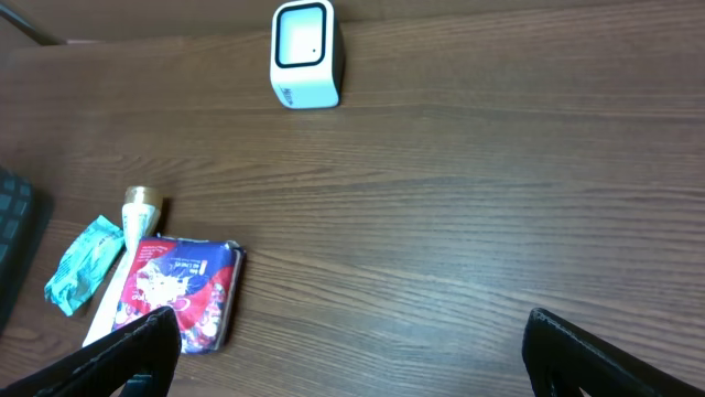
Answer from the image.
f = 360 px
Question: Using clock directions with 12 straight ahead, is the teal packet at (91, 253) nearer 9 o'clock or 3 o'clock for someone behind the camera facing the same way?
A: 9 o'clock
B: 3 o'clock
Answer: A: 9 o'clock

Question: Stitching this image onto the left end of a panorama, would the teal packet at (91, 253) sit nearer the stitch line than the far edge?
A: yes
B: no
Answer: B: no

